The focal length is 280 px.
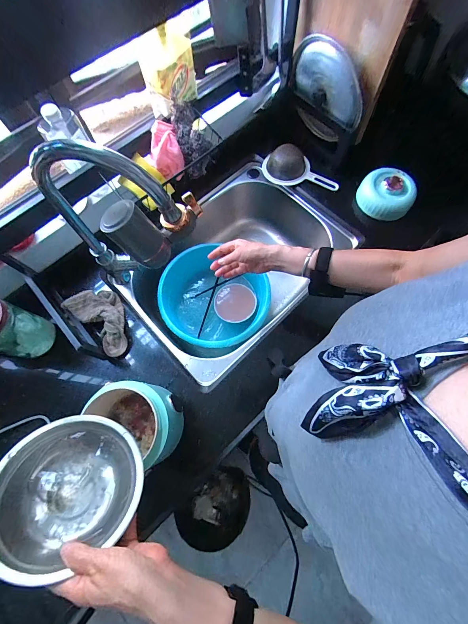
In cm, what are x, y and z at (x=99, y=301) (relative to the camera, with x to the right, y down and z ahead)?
(-32.1, -2.5, 66.2)

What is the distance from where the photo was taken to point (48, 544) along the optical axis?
322 millimetres

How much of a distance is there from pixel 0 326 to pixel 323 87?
0.874 metres

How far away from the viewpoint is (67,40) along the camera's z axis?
16.99 inches

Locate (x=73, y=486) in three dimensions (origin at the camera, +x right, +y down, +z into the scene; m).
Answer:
(-0.211, 0.230, 0.366)

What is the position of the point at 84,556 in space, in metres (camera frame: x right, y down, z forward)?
(-0.151, 0.248, 0.283)

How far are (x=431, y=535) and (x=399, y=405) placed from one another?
69 mm

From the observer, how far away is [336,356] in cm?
26.6

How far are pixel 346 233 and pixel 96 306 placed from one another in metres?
0.660

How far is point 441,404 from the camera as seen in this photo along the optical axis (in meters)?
0.180

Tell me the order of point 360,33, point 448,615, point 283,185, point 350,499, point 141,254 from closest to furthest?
point 448,615
point 350,499
point 141,254
point 360,33
point 283,185

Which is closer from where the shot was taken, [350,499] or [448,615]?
[448,615]

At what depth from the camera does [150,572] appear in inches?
10.93

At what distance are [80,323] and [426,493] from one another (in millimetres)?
669

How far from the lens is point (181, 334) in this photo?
2.446 feet

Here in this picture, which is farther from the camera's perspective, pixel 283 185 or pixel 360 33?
pixel 283 185

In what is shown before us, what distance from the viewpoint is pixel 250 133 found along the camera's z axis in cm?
88.8

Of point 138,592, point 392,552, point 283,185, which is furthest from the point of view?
point 283,185

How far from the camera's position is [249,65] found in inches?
23.96

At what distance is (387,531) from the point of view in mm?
177

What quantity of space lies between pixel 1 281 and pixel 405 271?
776 millimetres

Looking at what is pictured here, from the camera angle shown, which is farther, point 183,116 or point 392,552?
point 183,116

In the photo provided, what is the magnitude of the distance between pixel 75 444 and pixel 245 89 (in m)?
0.783
